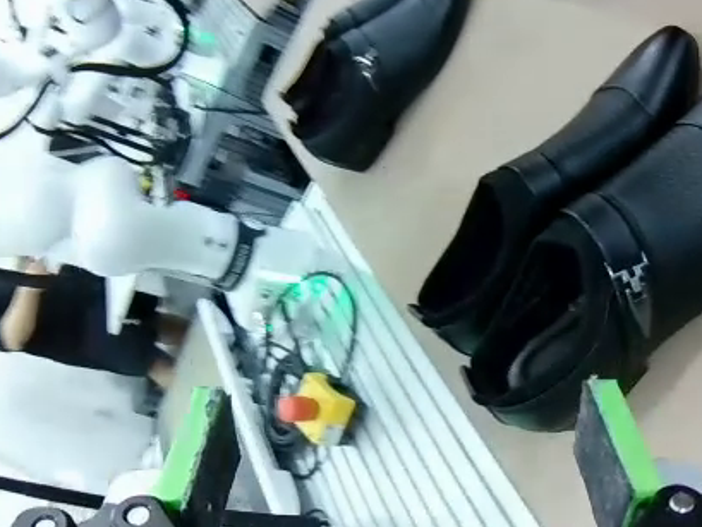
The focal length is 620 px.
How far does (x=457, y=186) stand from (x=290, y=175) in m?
1.949

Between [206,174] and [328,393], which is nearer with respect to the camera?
[328,393]

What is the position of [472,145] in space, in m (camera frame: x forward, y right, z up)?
(0.565, 0.113, 0.110)

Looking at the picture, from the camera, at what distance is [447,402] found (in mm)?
700

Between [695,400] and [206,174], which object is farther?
[206,174]

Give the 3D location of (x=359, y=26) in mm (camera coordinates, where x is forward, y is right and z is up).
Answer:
(657, 7, 262)

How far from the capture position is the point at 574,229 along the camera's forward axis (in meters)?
0.323

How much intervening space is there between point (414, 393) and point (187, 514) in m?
0.663

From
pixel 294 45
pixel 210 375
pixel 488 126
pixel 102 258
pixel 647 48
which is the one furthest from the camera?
pixel 210 375

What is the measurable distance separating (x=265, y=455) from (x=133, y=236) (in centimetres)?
39.2

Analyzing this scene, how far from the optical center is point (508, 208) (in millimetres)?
373

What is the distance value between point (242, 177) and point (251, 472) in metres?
1.576

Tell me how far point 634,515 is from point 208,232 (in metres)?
0.893

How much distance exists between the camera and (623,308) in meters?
0.309

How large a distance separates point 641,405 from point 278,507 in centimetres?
63.4

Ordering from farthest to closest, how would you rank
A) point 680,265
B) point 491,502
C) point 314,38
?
point 314,38 → point 491,502 → point 680,265

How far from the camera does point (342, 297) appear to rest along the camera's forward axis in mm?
945

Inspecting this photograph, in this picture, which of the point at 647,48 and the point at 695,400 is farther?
the point at 647,48

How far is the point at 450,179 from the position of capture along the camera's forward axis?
1.907ft

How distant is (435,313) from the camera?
41.2 cm

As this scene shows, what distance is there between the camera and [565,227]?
1.076 ft

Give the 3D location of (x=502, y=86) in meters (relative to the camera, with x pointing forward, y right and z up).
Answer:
(0.549, 0.139, 0.163)

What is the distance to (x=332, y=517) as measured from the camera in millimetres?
821
